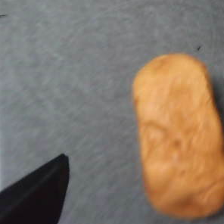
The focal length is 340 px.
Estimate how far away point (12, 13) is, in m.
0.246
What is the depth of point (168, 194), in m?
0.182
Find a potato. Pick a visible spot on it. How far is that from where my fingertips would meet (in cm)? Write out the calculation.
Where the fingertips would meet: pixel (165, 164), depth ~ 12.3 cm
Potato: pixel (181, 133), depth ~ 18.5 cm
Ahead = object depth - fingertip depth = 18.5 - 12.3 = 6.2 cm
Right of the fingertips ~ 0.9 cm
Down from the fingertips ~ -0.2 cm
Distance = sqrt(ahead**2 + right**2 + down**2) = sqrt(6.2**2 + 0.9**2 + (-0.2)**2) = 6.3 cm
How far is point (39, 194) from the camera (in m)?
0.098
